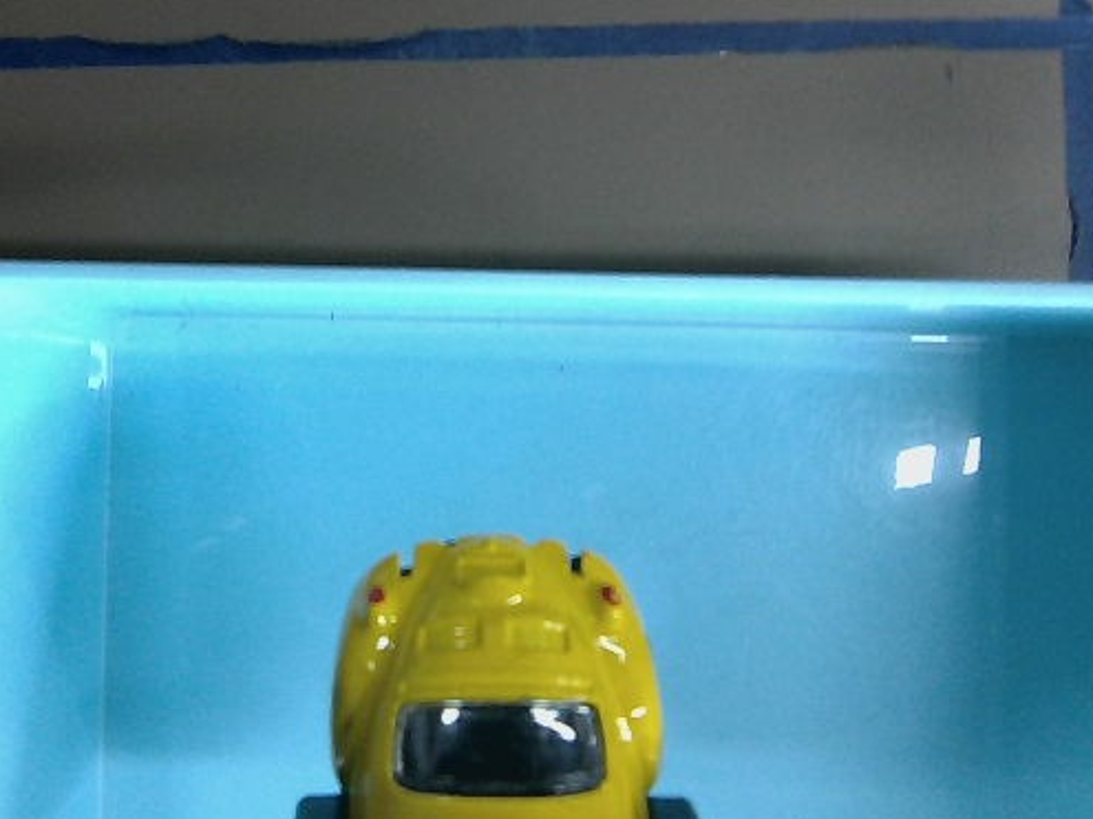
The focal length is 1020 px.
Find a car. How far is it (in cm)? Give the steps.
Pixel: (497, 700)
Opposite edges: (334, 683), (656, 683)
Apparent size = 656 - 334 = 322 px
Real size: about 4.7 cm
Depth = focal length * real size / apparent size = 1020 * 4.7 / 322 = 14.9 cm
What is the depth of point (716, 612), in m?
0.302
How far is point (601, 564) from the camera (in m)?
0.160
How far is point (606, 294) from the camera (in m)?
0.212
